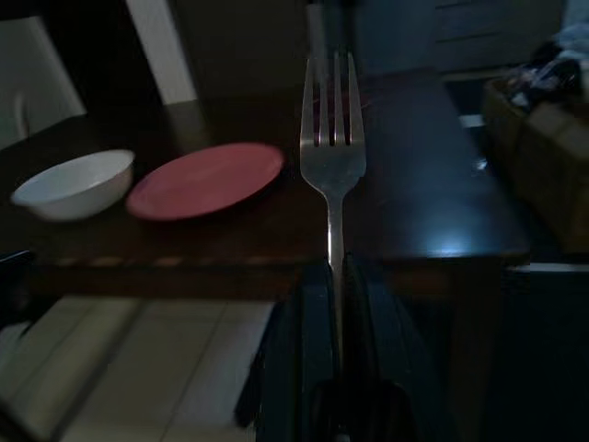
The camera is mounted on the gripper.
how far is the spot at pixel 386,306 from the spot at pixel 325,182 in real life

About 0.056 m.

What depth would a depth sensor at the camera report for the spot at pixel 566,37?

About 1.307 m.

How far into the scene is the spot at pixel 386,306, counting from the camera?

About 0.078 m.

Is the spot at pixel 573,126 or is the spot at pixel 149,186 the farther one from the camera?

The spot at pixel 573,126.

